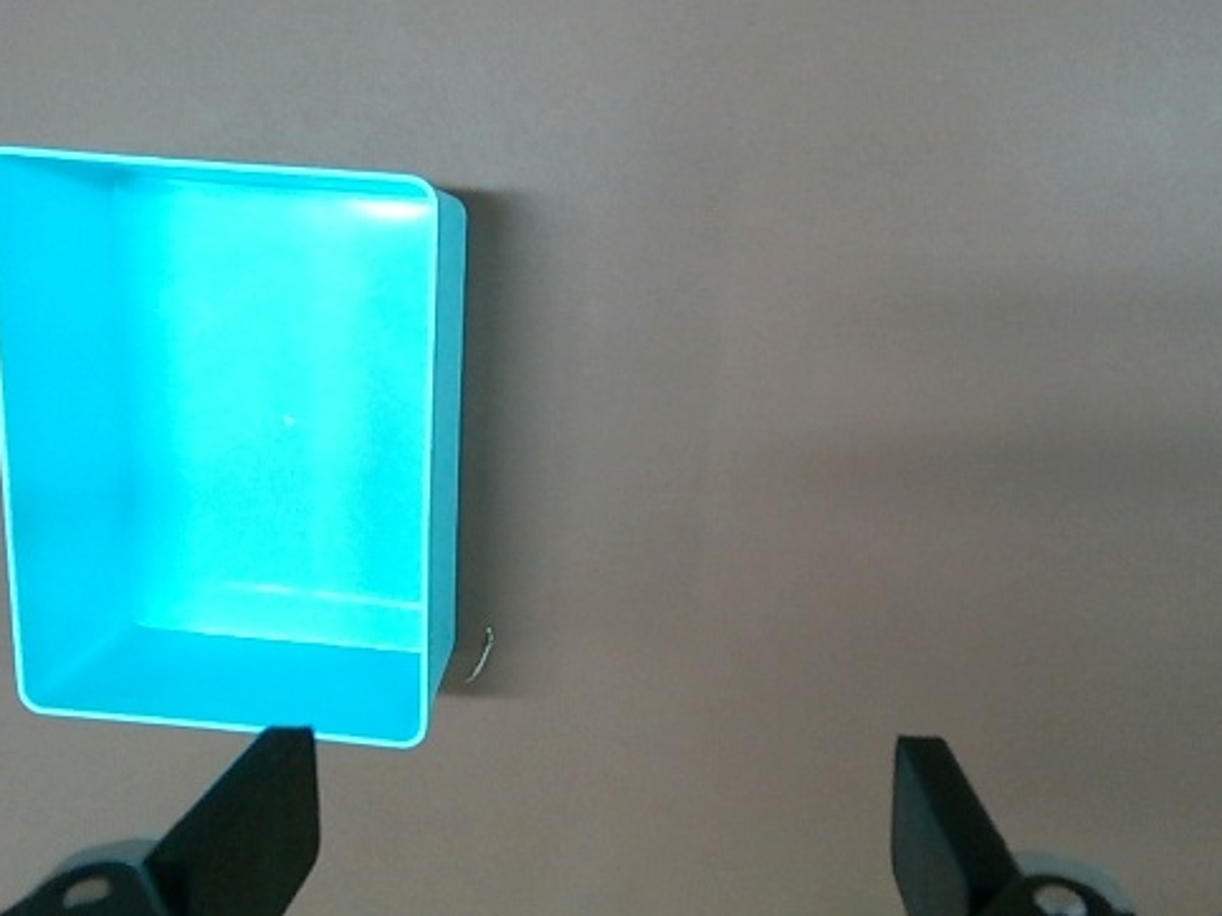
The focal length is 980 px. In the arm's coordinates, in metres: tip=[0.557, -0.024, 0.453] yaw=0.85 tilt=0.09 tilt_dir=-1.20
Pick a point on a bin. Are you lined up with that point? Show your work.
Bin: pixel (446, 439)
Where the gripper would land: (682, 397)
Error right in the image: about -0.141 m
Error up in the image: about -0.017 m
Image right, in the arm's axes = (cos(yaw), sin(yaw)) = (cos(0.85), sin(0.85)) = (0.660, 0.751)
Image up, in the arm's axes = (-sin(yaw), cos(yaw)) = (-0.751, 0.660)
Move = error right * image right + error up * image up = -0.141 * (0.660, 0.751) + (-0.017) * (-0.751, 0.660) = (-0.080, -0.117) m
New position = tip + move = (0.557, -0.024) + (-0.080, -0.117) = (0.477, -0.141) m
Distance to move = sqrt((-0.080)^2 + (-0.117)^2) = 0.142 m
Lined up (within 0.02 m)? 0.142 >= 0.02, so no
